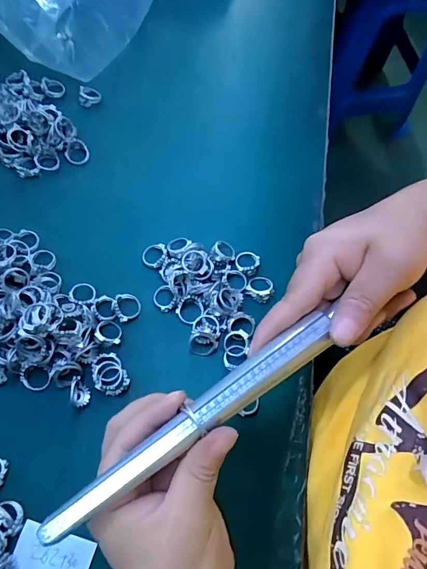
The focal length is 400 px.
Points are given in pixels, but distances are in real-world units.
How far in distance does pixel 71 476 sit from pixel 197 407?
0.479ft

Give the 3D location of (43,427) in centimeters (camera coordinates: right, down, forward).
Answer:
(-12.8, 10.7, 29.6)

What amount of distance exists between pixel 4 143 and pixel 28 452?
0.938 ft

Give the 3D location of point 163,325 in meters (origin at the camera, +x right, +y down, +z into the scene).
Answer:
(-0.042, 0.035, 0.337)

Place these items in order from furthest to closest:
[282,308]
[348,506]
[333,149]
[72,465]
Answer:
[333,149] > [72,465] > [282,308] > [348,506]

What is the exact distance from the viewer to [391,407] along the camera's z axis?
21.3cm

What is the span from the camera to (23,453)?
288 millimetres

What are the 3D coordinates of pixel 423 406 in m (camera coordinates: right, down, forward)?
(0.105, 0.061, 0.201)

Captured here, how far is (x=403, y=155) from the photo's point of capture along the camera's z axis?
1278 mm

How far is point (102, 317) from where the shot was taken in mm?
327

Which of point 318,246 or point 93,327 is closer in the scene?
point 318,246

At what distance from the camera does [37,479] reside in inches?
11.15

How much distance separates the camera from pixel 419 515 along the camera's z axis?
0.559ft

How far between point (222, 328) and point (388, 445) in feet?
0.52

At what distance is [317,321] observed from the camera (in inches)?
9.35

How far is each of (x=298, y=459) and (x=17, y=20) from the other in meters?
0.52

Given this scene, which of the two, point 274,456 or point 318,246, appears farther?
point 274,456

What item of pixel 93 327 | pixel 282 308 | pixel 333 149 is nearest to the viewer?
pixel 282 308

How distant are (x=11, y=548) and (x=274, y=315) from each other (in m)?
0.23

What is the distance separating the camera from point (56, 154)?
0.40m

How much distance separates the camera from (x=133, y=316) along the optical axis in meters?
0.33

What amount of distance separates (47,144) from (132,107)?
21.1 centimetres
